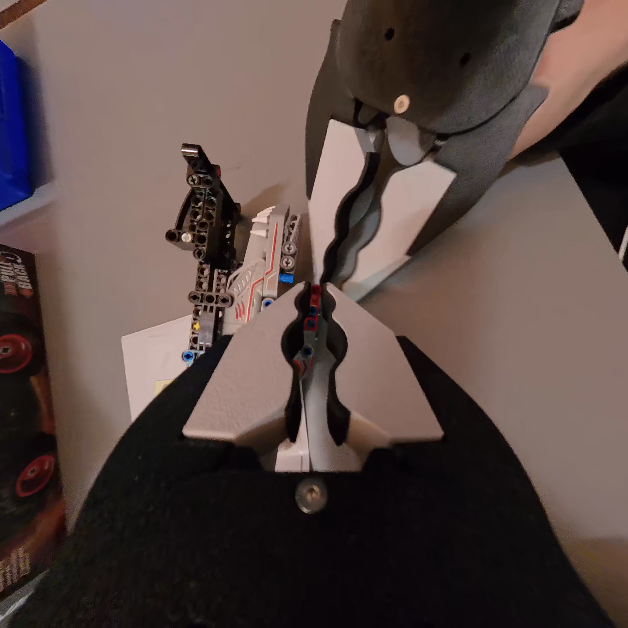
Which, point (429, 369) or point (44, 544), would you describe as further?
point (44, 544)

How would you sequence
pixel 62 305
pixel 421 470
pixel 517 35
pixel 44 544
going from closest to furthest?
1. pixel 421 470
2. pixel 517 35
3. pixel 44 544
4. pixel 62 305

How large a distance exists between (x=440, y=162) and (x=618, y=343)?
0.524ft

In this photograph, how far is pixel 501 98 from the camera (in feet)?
0.296

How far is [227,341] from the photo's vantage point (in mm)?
94

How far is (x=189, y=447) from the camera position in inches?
2.44

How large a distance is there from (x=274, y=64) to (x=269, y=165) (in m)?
0.096

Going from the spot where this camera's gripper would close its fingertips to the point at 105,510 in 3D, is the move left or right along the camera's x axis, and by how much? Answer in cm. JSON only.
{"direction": "left", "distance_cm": 4.0}

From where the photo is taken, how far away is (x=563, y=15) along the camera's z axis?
0.079m

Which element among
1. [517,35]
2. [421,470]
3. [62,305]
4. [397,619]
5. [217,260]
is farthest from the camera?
[62,305]

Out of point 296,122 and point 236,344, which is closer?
point 236,344

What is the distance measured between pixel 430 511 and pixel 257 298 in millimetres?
119

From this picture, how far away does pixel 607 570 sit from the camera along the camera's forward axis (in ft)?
0.474

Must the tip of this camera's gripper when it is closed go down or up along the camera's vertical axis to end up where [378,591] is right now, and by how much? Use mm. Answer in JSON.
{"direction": "down", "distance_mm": 56}

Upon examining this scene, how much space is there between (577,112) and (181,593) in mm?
259

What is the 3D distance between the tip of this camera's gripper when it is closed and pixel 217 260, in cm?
6.0

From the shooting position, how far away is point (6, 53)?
277 mm

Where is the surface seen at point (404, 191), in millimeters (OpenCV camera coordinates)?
(42, -57, 123)

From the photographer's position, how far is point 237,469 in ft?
0.188

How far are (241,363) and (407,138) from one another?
0.126m

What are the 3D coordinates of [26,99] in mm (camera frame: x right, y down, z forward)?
(-312, -232, 285)

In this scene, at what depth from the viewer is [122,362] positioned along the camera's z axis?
0.724 feet

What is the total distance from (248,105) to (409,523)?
29.5 centimetres

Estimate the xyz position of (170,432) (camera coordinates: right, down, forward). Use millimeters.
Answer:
(-35, 29, 64)

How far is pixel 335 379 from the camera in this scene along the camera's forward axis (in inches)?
3.12

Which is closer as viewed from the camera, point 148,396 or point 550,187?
point 550,187

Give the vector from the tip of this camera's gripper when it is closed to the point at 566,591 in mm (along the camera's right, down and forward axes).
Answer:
(40, 59, -111)
